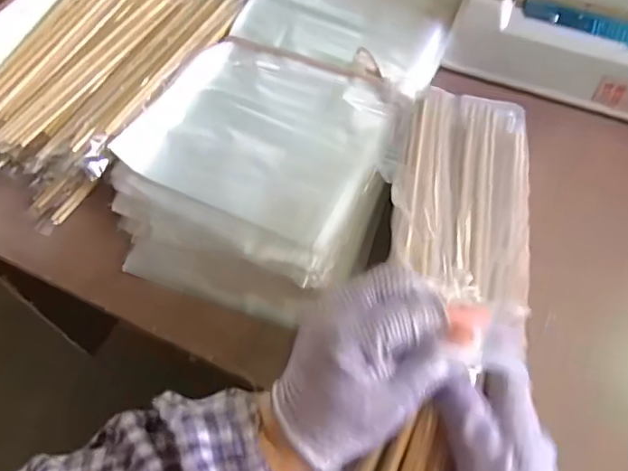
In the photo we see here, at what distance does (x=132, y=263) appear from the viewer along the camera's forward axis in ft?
1.534

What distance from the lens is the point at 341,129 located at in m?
0.491

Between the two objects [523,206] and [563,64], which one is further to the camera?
[563,64]

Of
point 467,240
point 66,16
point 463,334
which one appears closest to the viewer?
point 463,334

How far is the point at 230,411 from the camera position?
0.294 meters

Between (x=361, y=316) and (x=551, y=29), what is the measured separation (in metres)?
0.411

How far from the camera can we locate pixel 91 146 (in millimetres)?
468

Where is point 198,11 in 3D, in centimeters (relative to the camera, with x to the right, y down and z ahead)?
(-12.3, -23.8, 56.3)

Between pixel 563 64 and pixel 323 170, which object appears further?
pixel 563 64

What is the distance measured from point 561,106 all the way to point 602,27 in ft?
0.276

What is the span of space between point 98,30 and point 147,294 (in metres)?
0.277

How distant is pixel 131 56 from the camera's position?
1.723ft

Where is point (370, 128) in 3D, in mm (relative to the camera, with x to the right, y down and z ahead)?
(51, -98, 487)

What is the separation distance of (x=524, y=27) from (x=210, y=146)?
33.3 cm

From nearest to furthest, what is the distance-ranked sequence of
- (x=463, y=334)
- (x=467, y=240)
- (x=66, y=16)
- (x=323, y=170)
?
1. (x=463, y=334)
2. (x=467, y=240)
3. (x=323, y=170)
4. (x=66, y=16)

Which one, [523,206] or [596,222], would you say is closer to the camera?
[523,206]

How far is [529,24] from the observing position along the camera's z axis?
20.86 inches

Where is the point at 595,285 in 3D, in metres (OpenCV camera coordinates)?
(0.273, 0.048, 0.523)

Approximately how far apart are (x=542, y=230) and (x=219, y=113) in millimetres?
340

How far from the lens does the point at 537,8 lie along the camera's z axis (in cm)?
52.7

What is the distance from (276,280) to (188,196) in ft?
0.356

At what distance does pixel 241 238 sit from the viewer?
0.438 meters

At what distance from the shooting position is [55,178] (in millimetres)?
522
